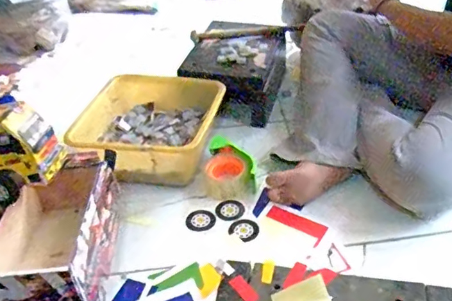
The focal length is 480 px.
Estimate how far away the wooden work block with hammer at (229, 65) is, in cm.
120.4
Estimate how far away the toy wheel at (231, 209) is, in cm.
94.6
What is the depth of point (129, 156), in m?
0.995
